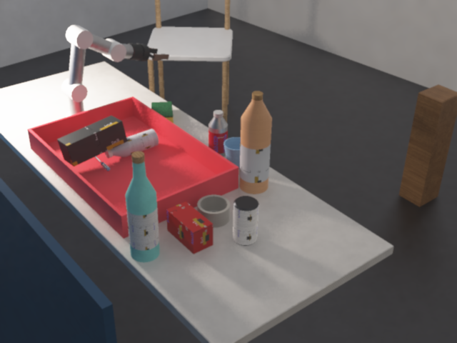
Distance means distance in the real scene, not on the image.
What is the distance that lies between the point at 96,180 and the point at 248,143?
49.3 cm

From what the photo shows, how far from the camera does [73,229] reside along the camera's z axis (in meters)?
2.73

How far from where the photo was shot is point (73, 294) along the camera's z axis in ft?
3.92

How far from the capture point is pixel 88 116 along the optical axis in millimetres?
2182

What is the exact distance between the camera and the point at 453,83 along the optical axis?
3.85 m

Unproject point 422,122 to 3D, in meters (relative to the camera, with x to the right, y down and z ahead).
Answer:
(0.833, -0.210, 2.727)

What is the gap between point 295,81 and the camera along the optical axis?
4040 mm

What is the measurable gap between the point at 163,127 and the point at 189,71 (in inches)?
80.94

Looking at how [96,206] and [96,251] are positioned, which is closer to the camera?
[96,206]

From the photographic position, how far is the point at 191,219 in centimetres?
166.8

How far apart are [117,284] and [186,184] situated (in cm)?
71.5

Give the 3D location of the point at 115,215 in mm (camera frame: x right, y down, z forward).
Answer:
(-304, 118, 1703)

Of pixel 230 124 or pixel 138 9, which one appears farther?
pixel 138 9

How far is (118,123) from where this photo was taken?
6.494 ft

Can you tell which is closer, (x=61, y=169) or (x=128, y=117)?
(x=61, y=169)

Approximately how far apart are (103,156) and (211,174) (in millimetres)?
368

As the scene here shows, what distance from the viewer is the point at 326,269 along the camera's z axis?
5.307 feet
